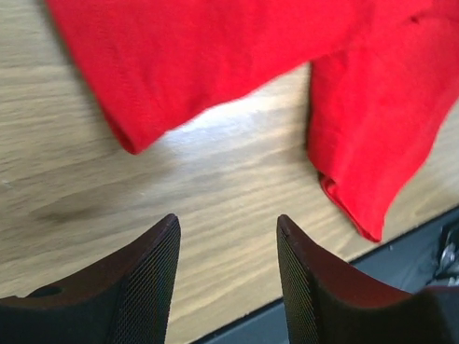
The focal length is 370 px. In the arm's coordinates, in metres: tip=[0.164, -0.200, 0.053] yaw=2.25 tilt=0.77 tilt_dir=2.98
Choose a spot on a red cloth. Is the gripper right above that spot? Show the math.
Red cloth: at (173, 33)
Spot straight below the gripper: (178, 190)
Offset right in the picture ≈ -0.001 m
Offset up in the picture ≈ 0.073 m
Picture right, in the arm's axes = (cos(yaw), sin(yaw)) = (cos(2.25), sin(2.25)) = (-0.628, 0.778)
Picture up, in the arm's axes = (-sin(yaw), cos(yaw)) = (-0.778, -0.628)
Move = offset right * picture right + offset up * picture up = -0.001 * (-0.628, 0.778) + 0.073 * (-0.778, -0.628) = (-0.056, -0.047) m
New position = tip + move = (0.164, -0.200) + (-0.056, -0.047) = (0.108, -0.247) m
Length of the move = sqrt((-0.056)^2 + (-0.047)^2) = 0.073 m
Lined up (within 0.02 m)? 0.073 >= 0.02, so no
